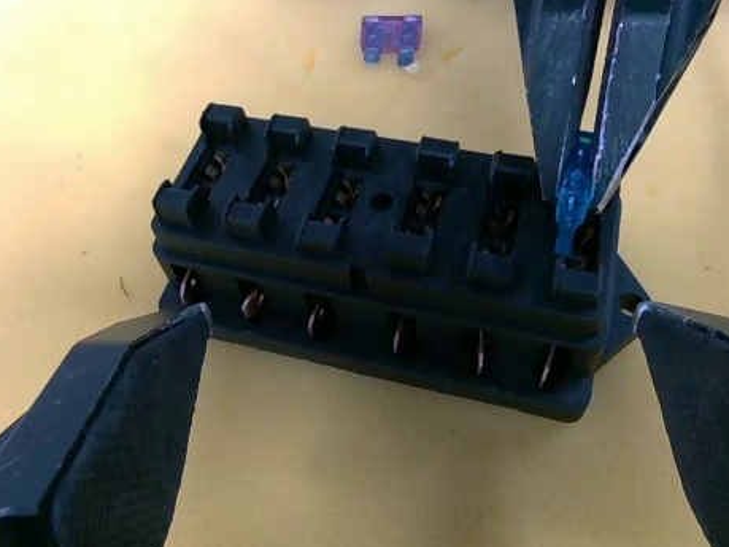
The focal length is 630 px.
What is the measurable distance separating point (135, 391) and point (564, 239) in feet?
0.26

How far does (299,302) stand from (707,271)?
99 mm

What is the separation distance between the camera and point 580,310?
0.11 meters

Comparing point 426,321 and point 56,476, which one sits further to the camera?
point 426,321

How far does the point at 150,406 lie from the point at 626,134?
8.6cm

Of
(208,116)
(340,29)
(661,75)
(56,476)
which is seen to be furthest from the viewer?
(340,29)

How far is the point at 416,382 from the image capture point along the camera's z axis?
0.14 meters

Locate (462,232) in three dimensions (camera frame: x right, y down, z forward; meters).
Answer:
(0.020, -0.008, 0.124)

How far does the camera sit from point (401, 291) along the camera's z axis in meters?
0.12

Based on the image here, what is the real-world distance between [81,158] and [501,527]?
155 millimetres

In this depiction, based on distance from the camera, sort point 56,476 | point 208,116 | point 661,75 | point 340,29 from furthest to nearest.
point 340,29
point 208,116
point 661,75
point 56,476

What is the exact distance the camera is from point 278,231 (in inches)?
5.16

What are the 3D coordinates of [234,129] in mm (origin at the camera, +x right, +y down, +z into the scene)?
(-30, -33, 142)

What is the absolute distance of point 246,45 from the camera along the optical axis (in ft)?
0.70

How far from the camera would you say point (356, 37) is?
21.0 centimetres

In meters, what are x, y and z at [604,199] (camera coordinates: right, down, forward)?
(0.043, -0.013, 0.110)

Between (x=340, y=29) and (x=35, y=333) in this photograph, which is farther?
(x=340, y=29)

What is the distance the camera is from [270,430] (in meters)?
0.14

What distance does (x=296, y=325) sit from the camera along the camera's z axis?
143 millimetres

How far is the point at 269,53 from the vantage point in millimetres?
209

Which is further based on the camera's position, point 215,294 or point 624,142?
point 215,294

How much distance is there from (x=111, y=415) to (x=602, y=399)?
4.15 inches

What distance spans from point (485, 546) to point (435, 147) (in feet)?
0.26
